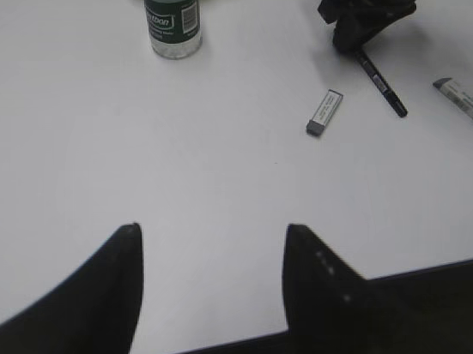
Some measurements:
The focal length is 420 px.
**Question:** What's the sideways correction so the jaws line up with the black pen?
**Answer:** Right: 17.0 centimetres.

**Question:** How far does the hand have to reach forward to get level with the black pen?
**Answer:** Approximately 36.3 centimetres.

